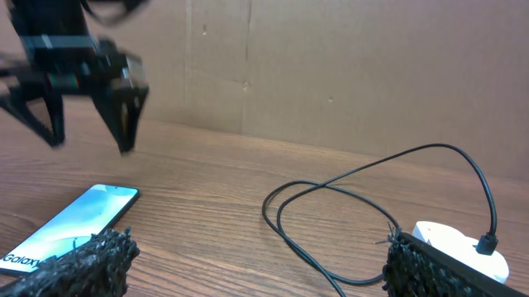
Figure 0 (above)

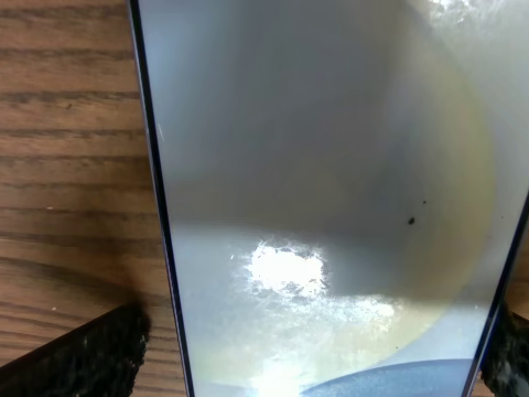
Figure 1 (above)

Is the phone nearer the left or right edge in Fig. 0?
Left
